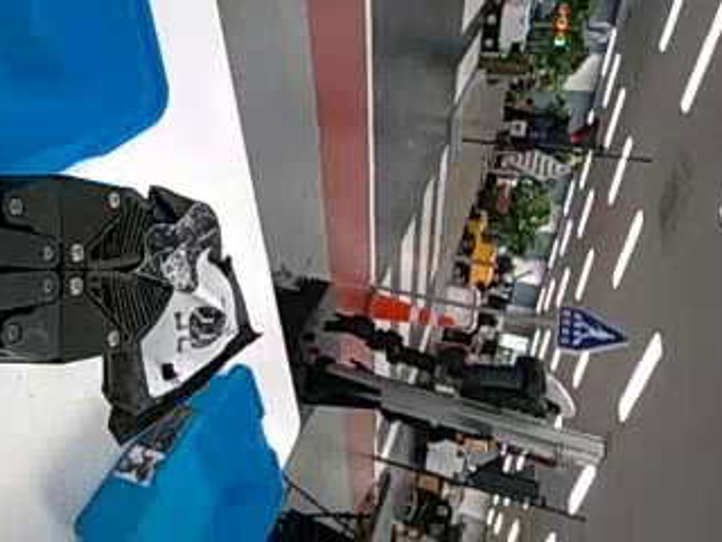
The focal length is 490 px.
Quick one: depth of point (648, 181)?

663.0 cm.

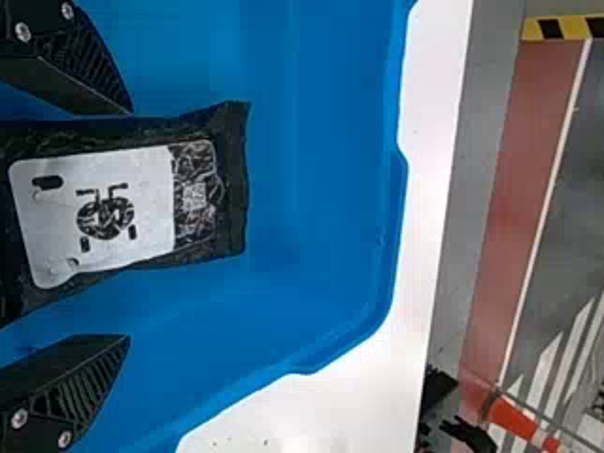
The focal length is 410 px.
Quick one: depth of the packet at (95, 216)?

17.3 cm.

